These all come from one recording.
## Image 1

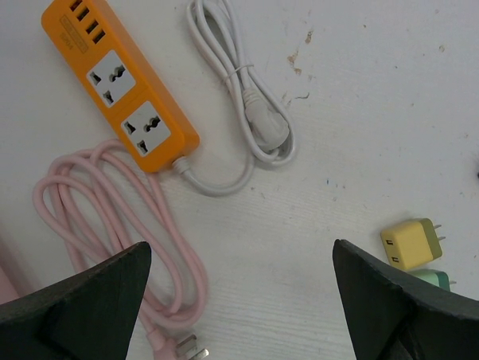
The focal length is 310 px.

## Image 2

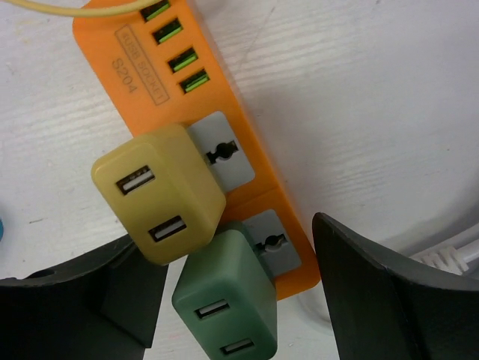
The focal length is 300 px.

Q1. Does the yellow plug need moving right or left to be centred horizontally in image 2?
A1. right

